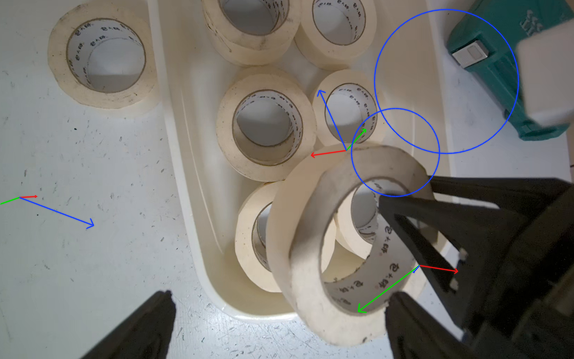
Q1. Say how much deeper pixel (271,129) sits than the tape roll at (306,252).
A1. 19.9 centimeters

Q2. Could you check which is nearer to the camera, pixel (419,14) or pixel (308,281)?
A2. Pixel (308,281)

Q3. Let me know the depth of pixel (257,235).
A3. 28.8 centimeters

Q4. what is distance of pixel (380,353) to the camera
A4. 37.6 centimeters

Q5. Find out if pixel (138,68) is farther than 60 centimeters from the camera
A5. No

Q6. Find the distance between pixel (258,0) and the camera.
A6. 32.1 centimeters

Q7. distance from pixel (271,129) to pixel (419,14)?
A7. 23.9 centimeters

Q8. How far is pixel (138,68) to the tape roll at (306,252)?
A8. 31.2 centimeters

